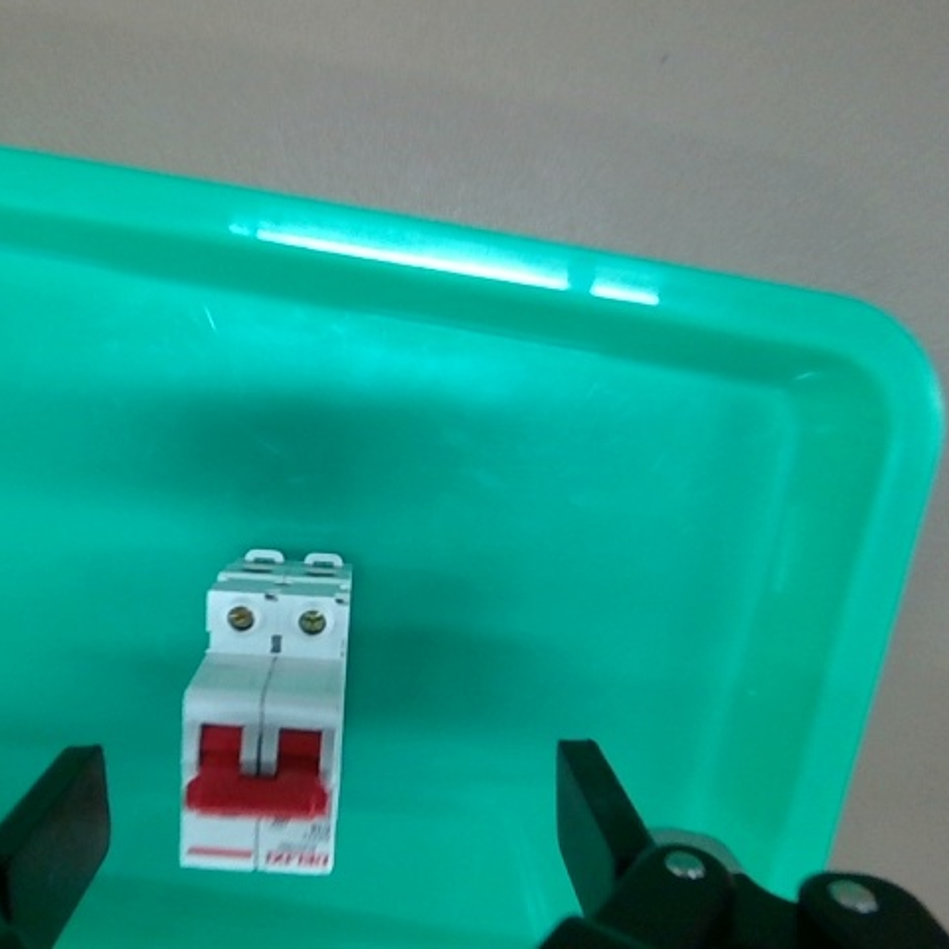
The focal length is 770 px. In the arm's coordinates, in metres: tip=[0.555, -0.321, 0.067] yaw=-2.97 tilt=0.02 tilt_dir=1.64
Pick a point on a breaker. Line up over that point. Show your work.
Breaker: pixel (261, 756)
Where the gripper would land: (334, 734)
Error right in the image ≈ -0.017 m
Error up in the image ≈ -0.004 m
Image right, in the arm's axes = (cos(yaw), sin(yaw)) = (cos(-2.97), sin(-2.97)) = (-0.985, -0.171)
Image up, in the arm's axes = (-sin(yaw), cos(yaw)) = (0.171, -0.985)
Move = error right × image right + error up × image up = -0.017 × (-0.985, -0.171) + (-0.004) × (0.171, -0.985) = (0.016, 0.007) m
New position = tip + move = (0.555, -0.321) + (0.016, 0.007) = (0.571, -0.314) m
Distance to move = √(0.016² + 0.007²) = 0.017 m
Lined up already (within 0.02 m)? 0.017 < 0.02, so yes
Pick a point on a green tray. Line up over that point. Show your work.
Green tray: pixel (621, 489)
Where the gripper would land: (334, 734)
Error right in the image ≈ 0.084 m
Error up in the image ≈ 0.045 m
Image right, in the arm's axes = (cos(yaw), sin(yaw)) = (cos(-2.97), sin(-2.97)) = (-0.985, -0.171)
Image up, in the arm's axes = (-sin(yaw), cos(yaw)) = (0.171, -0.985)
Move = error right × image right + error up × image up = 0.084 × (-0.985, -0.171) + 0.045 × (0.171, -0.985) = (-0.075, -0.059) m
New position = tip + move = (0.555, -0.321) + (-0.075, -0.059) = (0.480, -0.380) m
Distance to move = √((-0.075)² + (-0.059)²) = 0.095 m
Lined up already (within 0.02 m)? 0.095 ≥ 0.02, so no
